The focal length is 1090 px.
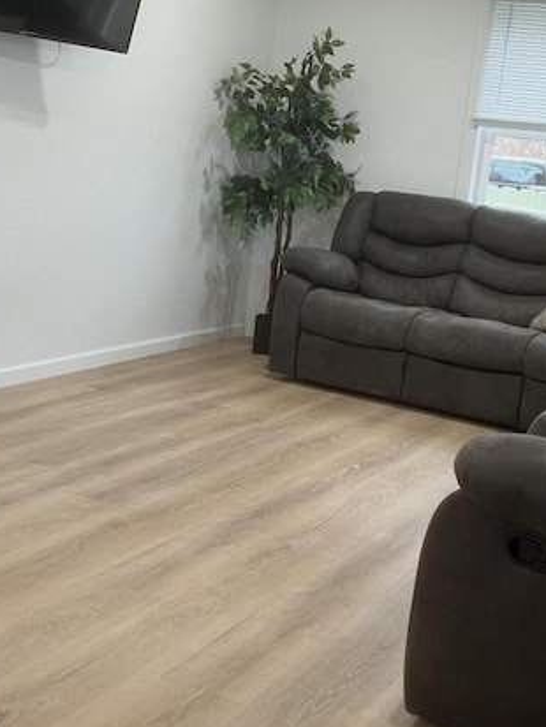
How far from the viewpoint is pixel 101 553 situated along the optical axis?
3133mm

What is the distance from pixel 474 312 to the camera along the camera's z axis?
5526 millimetres

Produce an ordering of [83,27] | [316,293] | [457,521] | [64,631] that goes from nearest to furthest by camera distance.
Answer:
[457,521], [64,631], [83,27], [316,293]

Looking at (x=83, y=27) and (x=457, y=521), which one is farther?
(x=83, y=27)

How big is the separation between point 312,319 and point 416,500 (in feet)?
5.80

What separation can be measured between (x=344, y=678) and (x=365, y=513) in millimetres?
1152

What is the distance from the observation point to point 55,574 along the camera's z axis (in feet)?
9.76

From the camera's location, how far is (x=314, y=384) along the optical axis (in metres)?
5.57

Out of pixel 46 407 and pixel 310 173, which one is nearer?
pixel 46 407

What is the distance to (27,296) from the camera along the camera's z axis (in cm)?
495

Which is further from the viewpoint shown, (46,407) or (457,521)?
(46,407)

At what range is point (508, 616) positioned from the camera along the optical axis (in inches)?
86.7

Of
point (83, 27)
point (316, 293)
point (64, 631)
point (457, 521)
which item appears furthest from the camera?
point (316, 293)

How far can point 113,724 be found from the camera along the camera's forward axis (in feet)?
7.50

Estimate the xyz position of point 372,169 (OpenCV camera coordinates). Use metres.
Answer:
(0.58, -1.13, 6.26)

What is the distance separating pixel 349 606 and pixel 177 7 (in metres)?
3.59

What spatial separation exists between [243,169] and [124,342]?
1.35 metres

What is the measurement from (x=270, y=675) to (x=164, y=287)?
142 inches

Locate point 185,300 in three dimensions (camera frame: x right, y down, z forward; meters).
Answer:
(-0.48, -0.36, 6.12)

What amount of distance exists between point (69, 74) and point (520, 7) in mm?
2488

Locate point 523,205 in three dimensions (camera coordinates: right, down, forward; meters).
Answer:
(1.40, -0.88, 5.96)

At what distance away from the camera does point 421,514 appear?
3.71 m

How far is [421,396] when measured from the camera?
5.26 m
